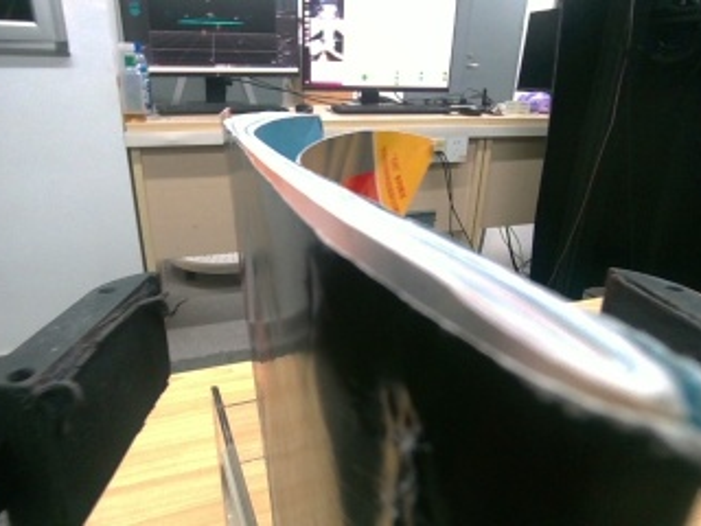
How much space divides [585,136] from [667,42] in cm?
31.1

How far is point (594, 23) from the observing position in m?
1.44

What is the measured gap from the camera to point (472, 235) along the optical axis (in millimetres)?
1863

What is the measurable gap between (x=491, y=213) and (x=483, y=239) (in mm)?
131

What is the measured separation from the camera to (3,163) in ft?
3.97

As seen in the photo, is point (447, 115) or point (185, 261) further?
point (185, 261)

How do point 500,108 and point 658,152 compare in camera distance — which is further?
point 500,108

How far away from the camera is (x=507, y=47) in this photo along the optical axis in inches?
105.07

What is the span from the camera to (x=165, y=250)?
57.51 inches

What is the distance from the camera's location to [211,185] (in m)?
1.43

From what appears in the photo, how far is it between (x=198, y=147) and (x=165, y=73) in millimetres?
462

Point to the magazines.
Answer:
(478, 296)

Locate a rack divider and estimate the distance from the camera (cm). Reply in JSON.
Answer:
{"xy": [228, 461], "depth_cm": 18.4}

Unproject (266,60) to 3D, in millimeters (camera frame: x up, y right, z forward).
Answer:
(742, -309, 1723)

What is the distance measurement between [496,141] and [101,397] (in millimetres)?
1820

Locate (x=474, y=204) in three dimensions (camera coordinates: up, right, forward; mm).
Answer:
(219, 464, 1811)

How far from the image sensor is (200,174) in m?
1.41

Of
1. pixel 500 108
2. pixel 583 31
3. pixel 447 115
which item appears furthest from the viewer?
pixel 500 108

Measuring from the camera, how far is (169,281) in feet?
6.60
